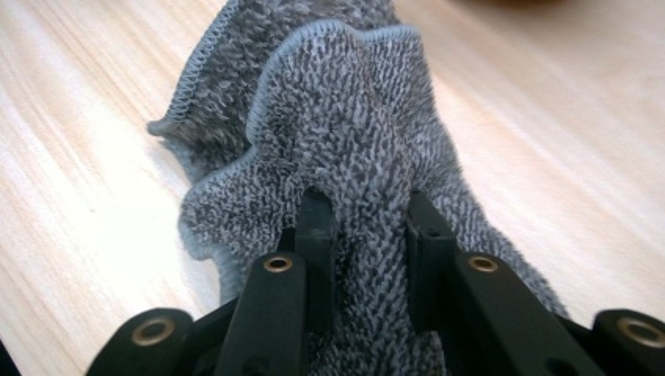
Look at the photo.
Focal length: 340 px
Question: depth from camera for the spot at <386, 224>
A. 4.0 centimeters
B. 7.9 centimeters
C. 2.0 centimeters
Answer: B

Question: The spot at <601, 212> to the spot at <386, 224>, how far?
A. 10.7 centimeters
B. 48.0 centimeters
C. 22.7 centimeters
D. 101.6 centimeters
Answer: A

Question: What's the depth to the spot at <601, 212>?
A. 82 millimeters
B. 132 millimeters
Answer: B

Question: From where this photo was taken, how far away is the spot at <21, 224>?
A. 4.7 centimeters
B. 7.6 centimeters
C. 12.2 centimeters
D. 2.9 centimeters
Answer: C

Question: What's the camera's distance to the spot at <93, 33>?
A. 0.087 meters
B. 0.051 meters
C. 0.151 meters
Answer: C

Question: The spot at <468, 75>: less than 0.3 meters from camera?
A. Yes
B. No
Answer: A

